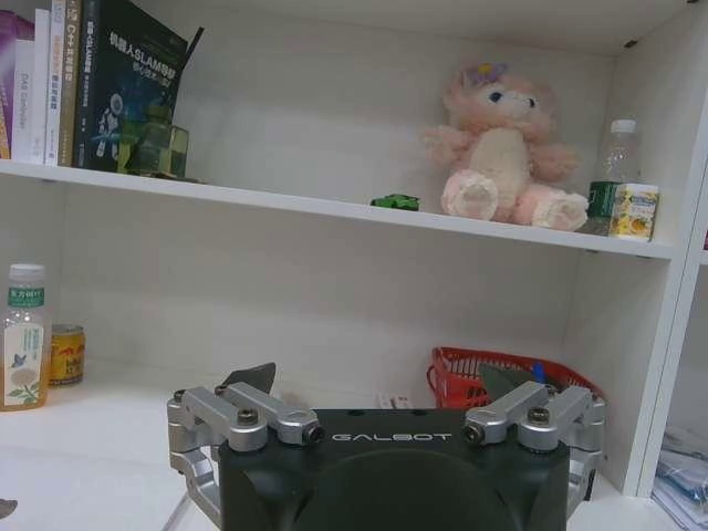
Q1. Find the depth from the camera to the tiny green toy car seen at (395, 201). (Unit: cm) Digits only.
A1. 61.0

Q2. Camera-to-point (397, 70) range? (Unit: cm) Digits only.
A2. 77.3

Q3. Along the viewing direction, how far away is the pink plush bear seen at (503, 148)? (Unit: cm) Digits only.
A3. 66.9

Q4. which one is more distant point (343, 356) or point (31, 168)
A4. point (343, 356)

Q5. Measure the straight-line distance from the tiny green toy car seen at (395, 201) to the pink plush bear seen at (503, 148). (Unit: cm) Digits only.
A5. 20.4

